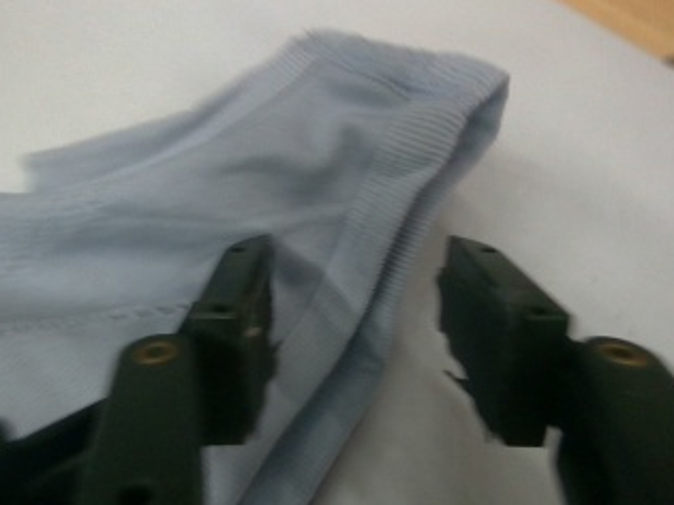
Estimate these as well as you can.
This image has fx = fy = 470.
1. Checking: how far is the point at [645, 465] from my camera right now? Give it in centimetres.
5.2
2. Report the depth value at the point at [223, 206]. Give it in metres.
0.131
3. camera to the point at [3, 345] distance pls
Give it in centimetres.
11.3
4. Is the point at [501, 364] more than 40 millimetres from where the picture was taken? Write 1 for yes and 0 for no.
1
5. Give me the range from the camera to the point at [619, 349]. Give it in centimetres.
7.2
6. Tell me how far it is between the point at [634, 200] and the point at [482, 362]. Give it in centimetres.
9.7
